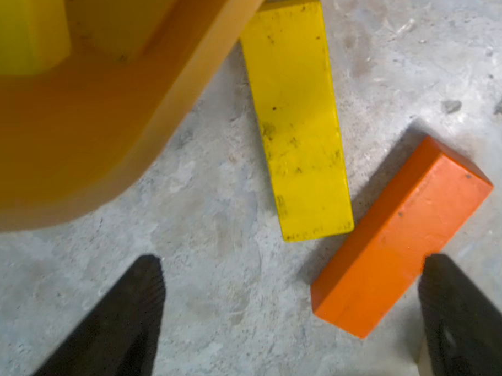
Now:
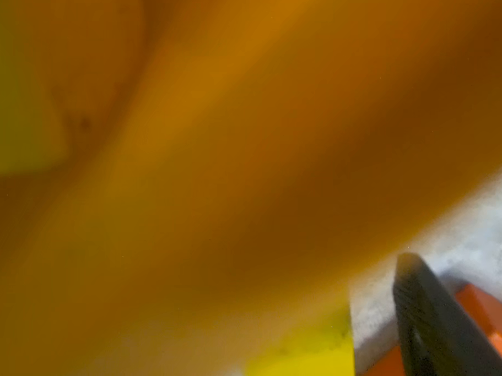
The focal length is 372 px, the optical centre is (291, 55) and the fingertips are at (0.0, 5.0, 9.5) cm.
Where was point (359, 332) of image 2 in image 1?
[354, 178]
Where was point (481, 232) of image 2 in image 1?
[428, 92]
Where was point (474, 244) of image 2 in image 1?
[426, 102]
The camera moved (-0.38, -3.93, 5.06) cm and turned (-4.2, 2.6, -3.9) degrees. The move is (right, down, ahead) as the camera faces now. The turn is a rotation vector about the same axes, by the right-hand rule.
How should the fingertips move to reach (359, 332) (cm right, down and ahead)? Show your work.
In image 1: (354, 178)
Lens distortion: small
With the camera's turn undone = (354, 178) rotated by (4.2, -2.6, 3.9) degrees = (328, 151)
Shift in y = 151 − 332 = -181 px
Pixels from centre = 151 − 55 = 96 px
Depth = (focal length × move down − pixels from centre × move ahead) ÷ shift = (372 × (-3.93) − 96 × 5.06) ÷ (-181) = (-1461.96 − 485.76) ÷ (-181) = -1947.72 ÷ (-181) = 10.8 cm
Right of the camera ≈ 2.0 cm
Down from the camera ≈ 7.5 cm
Offset = (right, down, depth) − fingertips = (2.0, 7.5, 10.8) − (0.0, 5.0, 9.5) = (2.0, 2.5, 1.3) cm
Would closing now pinch that exact spot? no
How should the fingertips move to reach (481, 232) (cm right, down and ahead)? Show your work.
In image 1: (428, 92)
Lens distortion: small
With the camera's turn undone = (428, 92) rotated by (4.2, -2.6, 3.9) degrees = (407, 73)
Shift in y = 73 − 232 = -159 px
Pixels from centre = 73 − 55 = 18 px
Depth = (focal length × move down − pixels from centre × move ahead) ÷ shift = (372 × (-3.93) − 18 × 5.06) ÷ (-159) = (-1461.96 − 91.08) ÷ (-159) = -1553.04 ÷ (-159) = 9.8 cm
Right of the camera ≈ 5.0 cm
Down from the camera ≈ 4.3 cm
Offset = (right, down, depth) − fingertips = (5.0, 4.3, 9.8) − (0.0, 5.0, 9.5) = (5.0, -0.7, 0.3) cm
Would closing now pinch that exact spot? maybe
